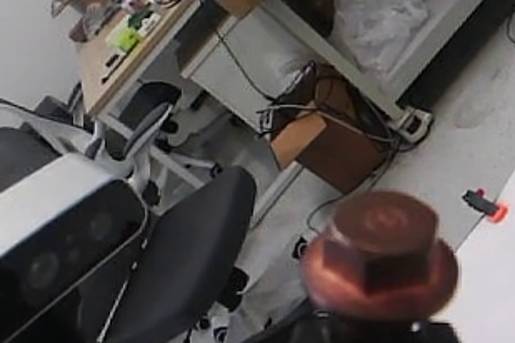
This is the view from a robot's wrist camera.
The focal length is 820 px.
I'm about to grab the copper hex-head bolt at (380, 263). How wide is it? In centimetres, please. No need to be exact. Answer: 2 centimeters
